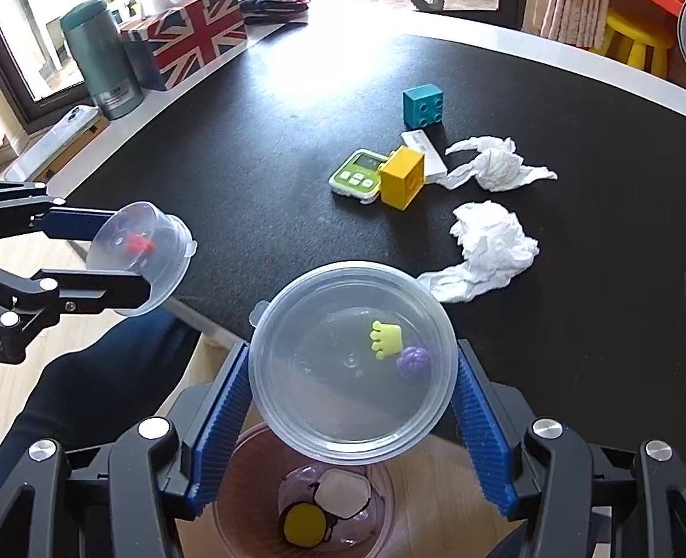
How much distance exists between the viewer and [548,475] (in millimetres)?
63

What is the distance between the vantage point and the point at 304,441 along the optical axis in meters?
0.106

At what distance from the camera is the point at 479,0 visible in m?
1.606

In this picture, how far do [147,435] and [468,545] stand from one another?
2.041 feet

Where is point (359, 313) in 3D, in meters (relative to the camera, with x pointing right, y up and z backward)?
(0.005, -0.011, -0.128)

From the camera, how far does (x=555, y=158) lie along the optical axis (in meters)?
0.299

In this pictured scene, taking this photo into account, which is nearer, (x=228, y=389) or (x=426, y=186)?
(x=228, y=389)

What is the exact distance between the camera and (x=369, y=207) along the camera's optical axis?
0.946ft

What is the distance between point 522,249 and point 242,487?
0.445 m

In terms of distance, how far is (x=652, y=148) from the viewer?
0.981ft

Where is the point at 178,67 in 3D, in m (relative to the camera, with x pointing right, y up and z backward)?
(-0.216, 0.272, -0.441)

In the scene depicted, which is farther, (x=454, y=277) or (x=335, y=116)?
(x=335, y=116)

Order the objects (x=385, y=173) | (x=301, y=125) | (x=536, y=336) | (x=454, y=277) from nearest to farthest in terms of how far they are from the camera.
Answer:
1. (x=536, y=336)
2. (x=454, y=277)
3. (x=385, y=173)
4. (x=301, y=125)

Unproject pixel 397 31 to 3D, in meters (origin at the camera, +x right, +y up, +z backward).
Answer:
(0.074, 0.338, -0.473)

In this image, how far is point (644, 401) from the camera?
18.2 cm

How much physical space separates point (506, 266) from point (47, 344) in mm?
1010

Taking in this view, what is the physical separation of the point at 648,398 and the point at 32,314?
0.312m

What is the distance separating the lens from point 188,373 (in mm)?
725

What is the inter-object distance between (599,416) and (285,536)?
49.0 centimetres

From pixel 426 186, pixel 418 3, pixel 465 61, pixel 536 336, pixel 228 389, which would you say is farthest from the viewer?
pixel 418 3

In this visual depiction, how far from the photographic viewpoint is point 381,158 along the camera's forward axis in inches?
12.11

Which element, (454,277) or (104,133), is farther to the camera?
(104,133)

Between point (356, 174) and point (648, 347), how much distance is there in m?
0.243
